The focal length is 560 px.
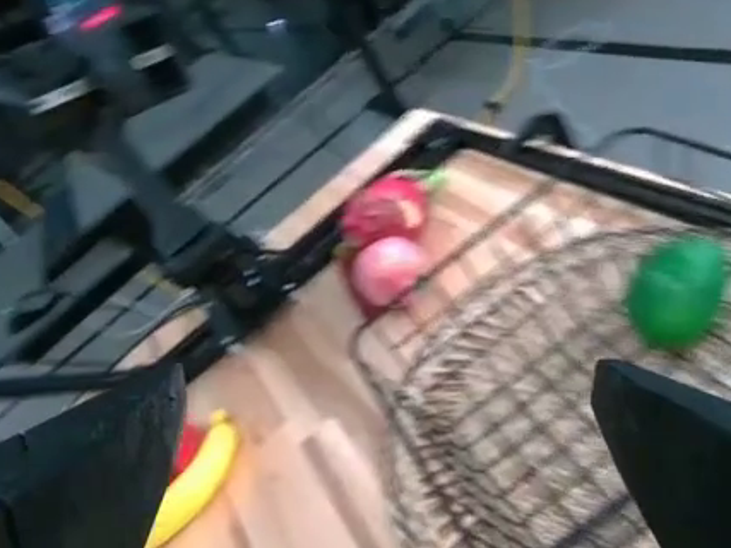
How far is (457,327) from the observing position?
21.73 inches

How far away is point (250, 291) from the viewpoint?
0.719m

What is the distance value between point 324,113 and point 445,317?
119.64 inches

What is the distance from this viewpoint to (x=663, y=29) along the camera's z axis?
2273 millimetres

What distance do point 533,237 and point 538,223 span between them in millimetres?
20

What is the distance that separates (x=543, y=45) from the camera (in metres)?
2.679

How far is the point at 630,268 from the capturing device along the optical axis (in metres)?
0.498

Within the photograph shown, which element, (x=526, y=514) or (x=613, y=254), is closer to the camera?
(x=526, y=514)

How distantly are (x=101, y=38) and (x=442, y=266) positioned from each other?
400 mm

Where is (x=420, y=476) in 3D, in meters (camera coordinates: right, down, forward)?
(0.046, 0.170, 0.459)

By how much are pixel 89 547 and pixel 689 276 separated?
0.431 metres

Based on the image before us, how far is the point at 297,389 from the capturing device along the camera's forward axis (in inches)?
24.11

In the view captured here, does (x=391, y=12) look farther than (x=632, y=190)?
Yes

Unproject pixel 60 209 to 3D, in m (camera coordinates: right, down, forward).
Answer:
(-0.710, -0.149, 1.257)

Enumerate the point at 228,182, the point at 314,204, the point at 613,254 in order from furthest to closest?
the point at 228,182, the point at 314,204, the point at 613,254

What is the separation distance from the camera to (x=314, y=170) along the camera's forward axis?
2.965 meters

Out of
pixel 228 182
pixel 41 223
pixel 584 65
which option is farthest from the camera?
pixel 228 182

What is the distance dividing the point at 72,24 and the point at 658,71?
7.345ft

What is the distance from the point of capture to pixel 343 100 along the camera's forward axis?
340.3 cm

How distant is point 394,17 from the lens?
352.3 centimetres

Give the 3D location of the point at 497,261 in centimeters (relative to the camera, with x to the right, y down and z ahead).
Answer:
(13.9, -1.3, 59.2)

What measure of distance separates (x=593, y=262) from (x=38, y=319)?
91.3 cm

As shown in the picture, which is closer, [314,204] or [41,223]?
[314,204]
